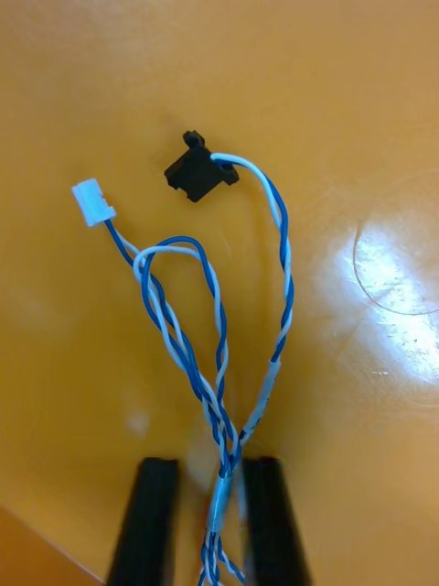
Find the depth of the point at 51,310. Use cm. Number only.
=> 8.5
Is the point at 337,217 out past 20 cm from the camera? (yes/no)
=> No.
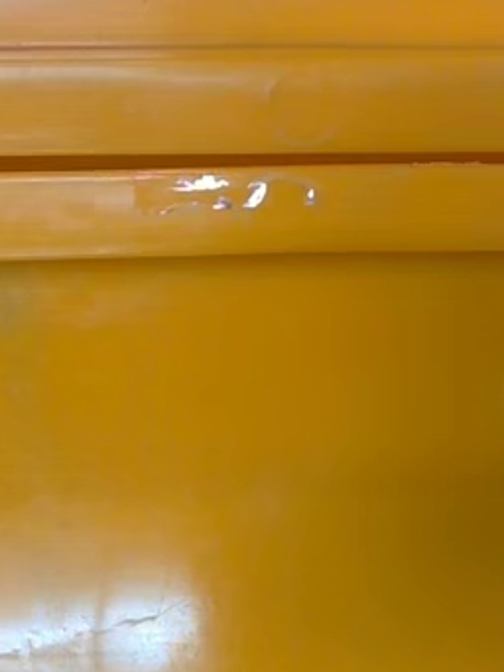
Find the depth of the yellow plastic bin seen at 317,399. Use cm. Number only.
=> 21.6
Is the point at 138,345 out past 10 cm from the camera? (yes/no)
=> Yes.
